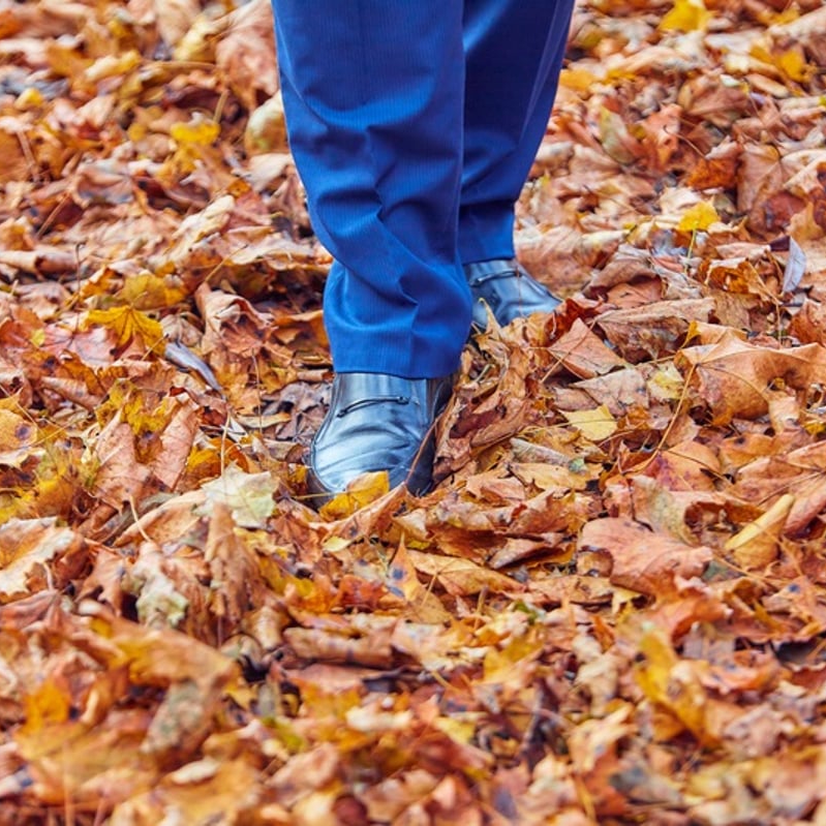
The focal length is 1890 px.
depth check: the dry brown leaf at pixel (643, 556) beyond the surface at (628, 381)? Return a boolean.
False
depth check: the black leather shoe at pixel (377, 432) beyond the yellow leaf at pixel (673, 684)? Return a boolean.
True
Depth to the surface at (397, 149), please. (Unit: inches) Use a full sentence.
Relative to the camera, the surface at (397, 149) sits at a depth of 59.8 in.
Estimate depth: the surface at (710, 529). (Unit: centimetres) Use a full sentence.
The estimated depth of the surface at (710, 529) from the camera is 144.2 cm.
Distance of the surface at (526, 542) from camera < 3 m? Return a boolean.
True
